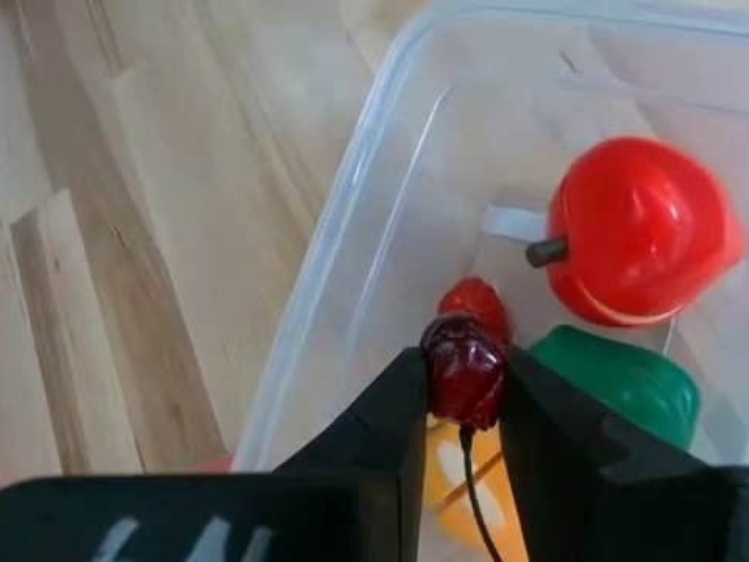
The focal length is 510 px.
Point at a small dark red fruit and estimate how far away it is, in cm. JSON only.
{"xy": [465, 352], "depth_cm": 9.6}
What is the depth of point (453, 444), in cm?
16.3
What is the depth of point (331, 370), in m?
0.219
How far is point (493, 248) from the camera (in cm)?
21.2
